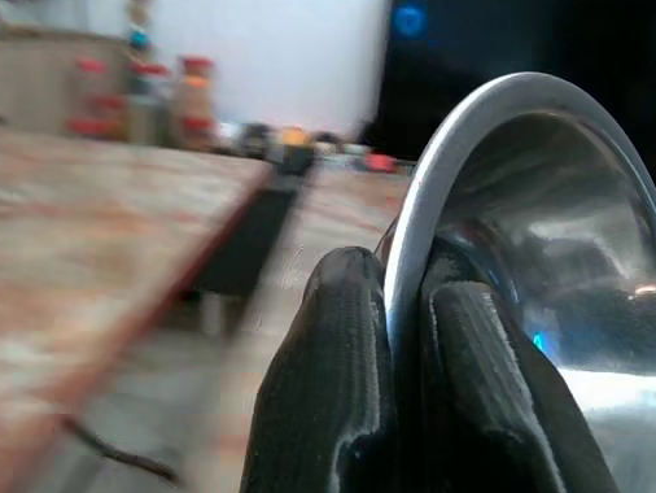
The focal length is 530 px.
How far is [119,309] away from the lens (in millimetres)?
481

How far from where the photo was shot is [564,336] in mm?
166

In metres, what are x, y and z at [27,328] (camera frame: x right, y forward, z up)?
(-0.246, 0.442, -0.068)

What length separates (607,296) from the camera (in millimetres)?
162

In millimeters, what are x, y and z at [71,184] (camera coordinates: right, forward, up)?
(-396, 824, 95)

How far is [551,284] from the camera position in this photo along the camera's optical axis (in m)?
0.17

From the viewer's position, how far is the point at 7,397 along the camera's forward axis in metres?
0.37

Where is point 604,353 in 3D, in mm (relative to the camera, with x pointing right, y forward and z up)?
(87, 163, -34)

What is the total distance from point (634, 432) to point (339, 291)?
13.0 centimetres

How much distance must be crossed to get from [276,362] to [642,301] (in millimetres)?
140

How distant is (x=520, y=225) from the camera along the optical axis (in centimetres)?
15.8

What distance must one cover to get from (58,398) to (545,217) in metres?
0.35

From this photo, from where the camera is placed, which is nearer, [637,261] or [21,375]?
[637,261]

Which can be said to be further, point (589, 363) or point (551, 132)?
point (589, 363)

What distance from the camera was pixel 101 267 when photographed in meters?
0.55

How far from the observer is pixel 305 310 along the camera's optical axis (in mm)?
72

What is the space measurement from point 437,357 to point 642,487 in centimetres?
11.8

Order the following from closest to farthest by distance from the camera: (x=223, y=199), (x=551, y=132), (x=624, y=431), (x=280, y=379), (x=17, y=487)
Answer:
(x=280, y=379) → (x=551, y=132) → (x=624, y=431) → (x=17, y=487) → (x=223, y=199)

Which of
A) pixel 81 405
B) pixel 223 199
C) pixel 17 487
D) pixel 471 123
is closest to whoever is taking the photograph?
pixel 471 123

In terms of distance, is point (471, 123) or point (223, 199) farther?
point (223, 199)

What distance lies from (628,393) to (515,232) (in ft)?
0.20

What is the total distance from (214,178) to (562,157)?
0.81 metres

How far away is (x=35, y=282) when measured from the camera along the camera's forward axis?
1.691 feet
